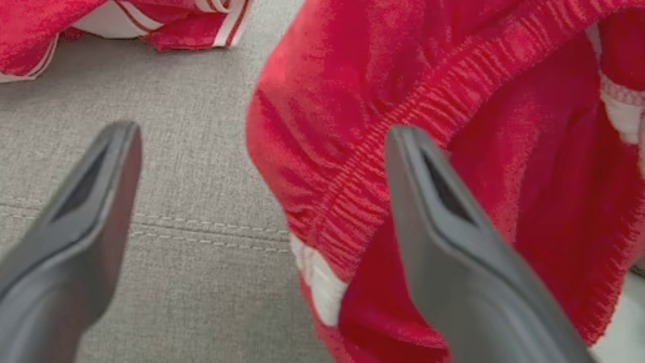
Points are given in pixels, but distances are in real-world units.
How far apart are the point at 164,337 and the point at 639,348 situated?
0.553 m

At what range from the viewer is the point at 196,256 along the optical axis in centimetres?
27.6

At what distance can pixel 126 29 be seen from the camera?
32.8 cm

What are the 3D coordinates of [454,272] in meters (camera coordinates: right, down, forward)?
(0.018, 0.012, 0.088)

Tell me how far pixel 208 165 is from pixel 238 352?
8.7cm

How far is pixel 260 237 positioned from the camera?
283 millimetres

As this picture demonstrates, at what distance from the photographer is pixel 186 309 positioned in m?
0.276

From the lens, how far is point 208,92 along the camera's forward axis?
324 millimetres

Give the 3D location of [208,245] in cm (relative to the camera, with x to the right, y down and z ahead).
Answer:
(-5.1, 2.9, 27.8)

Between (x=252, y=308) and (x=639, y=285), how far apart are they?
604 millimetres

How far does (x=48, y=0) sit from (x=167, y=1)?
6.4cm

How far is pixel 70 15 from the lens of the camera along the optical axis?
27.8cm

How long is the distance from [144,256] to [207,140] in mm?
66

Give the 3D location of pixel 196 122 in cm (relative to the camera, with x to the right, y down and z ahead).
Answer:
(-6.4, -3.0, 30.9)

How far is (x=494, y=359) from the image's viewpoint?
0.077 m

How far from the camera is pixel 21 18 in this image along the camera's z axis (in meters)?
0.270

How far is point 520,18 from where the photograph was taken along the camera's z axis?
0.490ft
